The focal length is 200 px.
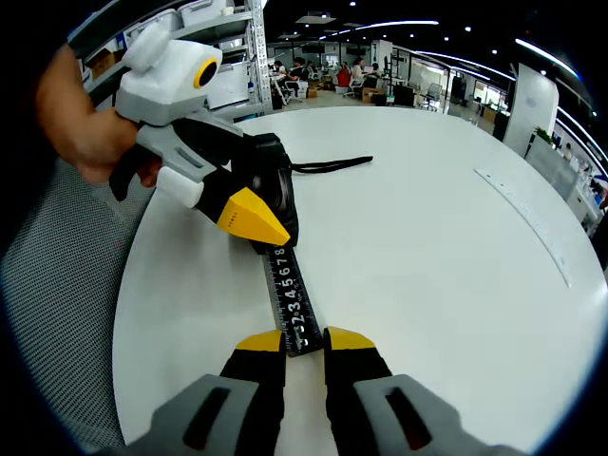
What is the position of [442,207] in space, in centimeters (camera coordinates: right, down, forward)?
(16.2, -3.3, 20.2)

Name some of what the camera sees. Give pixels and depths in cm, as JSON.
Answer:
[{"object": "case", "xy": [274, 185], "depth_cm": 14.2}]

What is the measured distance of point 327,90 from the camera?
14.109ft

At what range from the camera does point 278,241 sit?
13.9 centimetres

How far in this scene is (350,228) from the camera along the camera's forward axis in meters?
0.19

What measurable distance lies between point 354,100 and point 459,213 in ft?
15.06

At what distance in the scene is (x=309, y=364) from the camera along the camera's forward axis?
109mm

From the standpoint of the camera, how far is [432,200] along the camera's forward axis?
21.0 cm

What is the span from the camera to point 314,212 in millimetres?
204

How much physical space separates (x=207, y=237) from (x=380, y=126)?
425 mm

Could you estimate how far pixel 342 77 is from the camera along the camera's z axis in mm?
3550

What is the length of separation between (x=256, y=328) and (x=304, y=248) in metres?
0.08

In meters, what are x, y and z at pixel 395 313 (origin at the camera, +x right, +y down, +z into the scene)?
(0.064, 0.057, 0.128)

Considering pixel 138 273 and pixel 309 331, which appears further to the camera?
pixel 138 273

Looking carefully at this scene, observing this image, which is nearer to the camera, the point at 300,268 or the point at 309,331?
the point at 309,331

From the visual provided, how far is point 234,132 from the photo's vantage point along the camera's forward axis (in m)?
0.17

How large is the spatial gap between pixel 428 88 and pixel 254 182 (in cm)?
588.9

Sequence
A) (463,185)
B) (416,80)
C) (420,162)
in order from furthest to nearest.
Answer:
(416,80)
(420,162)
(463,185)
